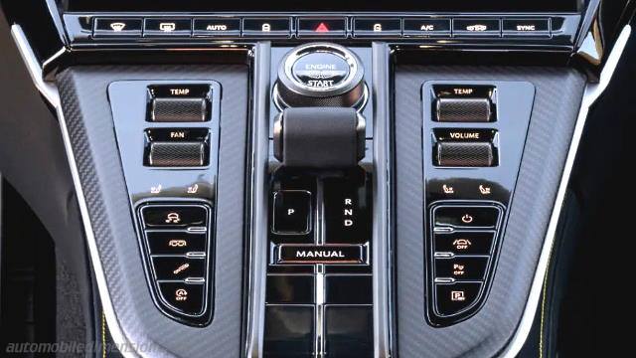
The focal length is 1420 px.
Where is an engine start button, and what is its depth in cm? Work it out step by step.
Position in the image: (320, 78)
Edge pixels: (278, 79), (363, 76)
Size in pixels = √((363 − 278)² + (79 − 76)²) = 85 px
True size ≈ 5.4 cm
Distance = focal length × true size / size in pixels = 1420 × 5.4 / 85 = 90.2 cm
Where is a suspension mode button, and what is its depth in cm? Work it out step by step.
Position in the image: (174, 216)
Edge pixels: (142, 216), (207, 216)
Size in pixels = 207 − 142 = 65 px
True size ≈ 4.1 cm
Distance = focal length × true size / size in pixels = 1420 × 4.1 / 65 = 89.6 cm
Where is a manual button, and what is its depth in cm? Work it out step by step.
Position in the image: (320, 254)
Edge pixels: (277, 254), (364, 255)
Size in pixels = √((364 − 277)² + (255 − 254)²) = 87 px
True size ≈ 5.3 cm
Distance = focal length × true size / size in pixels = 1420 × 5.3 / 87 = 86.5 cm
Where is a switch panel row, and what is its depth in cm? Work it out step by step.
Position in the image: (467, 186)
Edge pixels: (447, 325), (481, 81)
Size in pixels = √((481 − 447)² + (325 − 81)²) = 246 px
True size ≈ 15.8 cm
Distance = focal length × true size / size in pixels = 1420 × 15.8 / 246 = 91.2 cm
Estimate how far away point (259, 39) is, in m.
0.932
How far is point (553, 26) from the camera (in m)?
0.941
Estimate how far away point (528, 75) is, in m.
0.938
